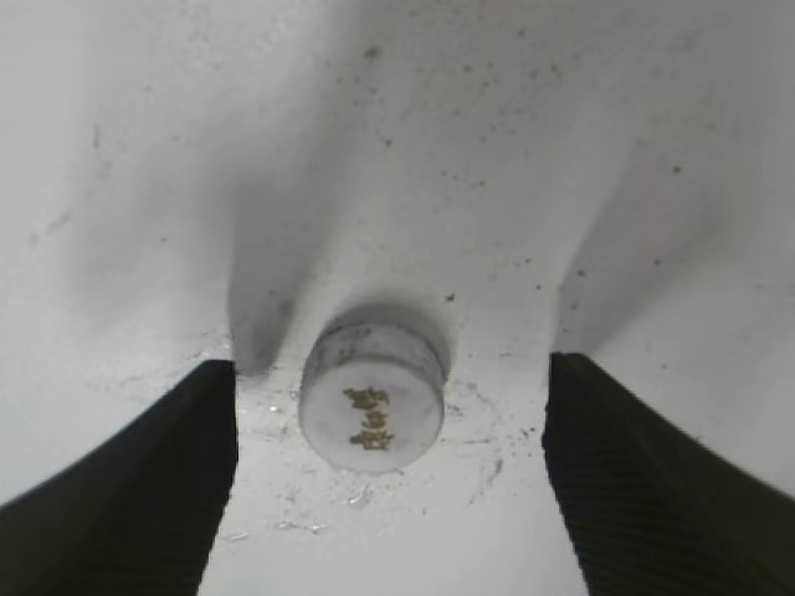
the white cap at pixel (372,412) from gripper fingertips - 7 mm
